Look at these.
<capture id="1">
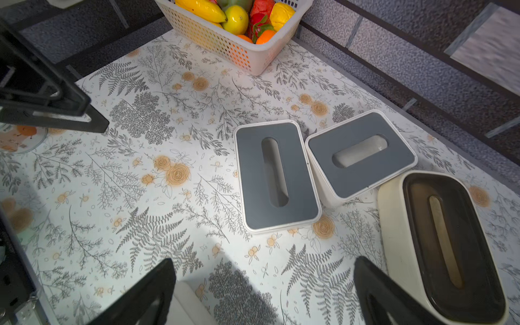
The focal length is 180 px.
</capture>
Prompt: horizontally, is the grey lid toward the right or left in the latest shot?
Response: Right.

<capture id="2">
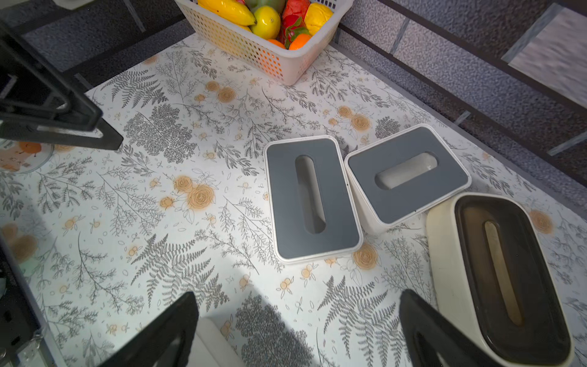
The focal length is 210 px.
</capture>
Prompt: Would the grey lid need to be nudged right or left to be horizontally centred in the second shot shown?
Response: Left.

